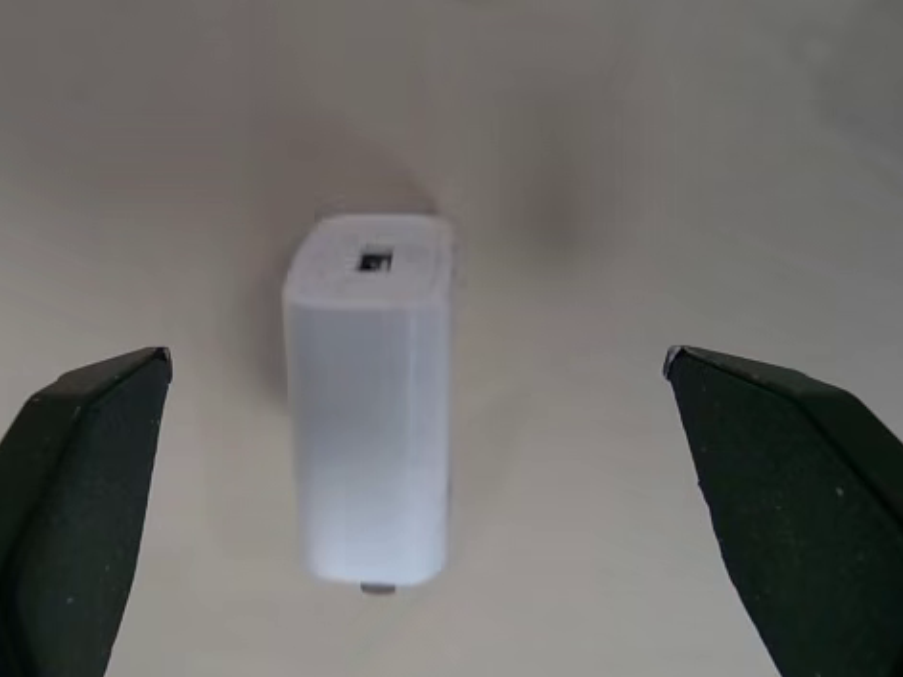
### Can you estimate how wide the white charger actually is? Measure in mm. A rough figure will do. Say it as you would aloud.
twenty-four millimetres

### what length is the white charger
Measure in mm. A rough figure will do. Say it as you would aloud.
sixty-one millimetres

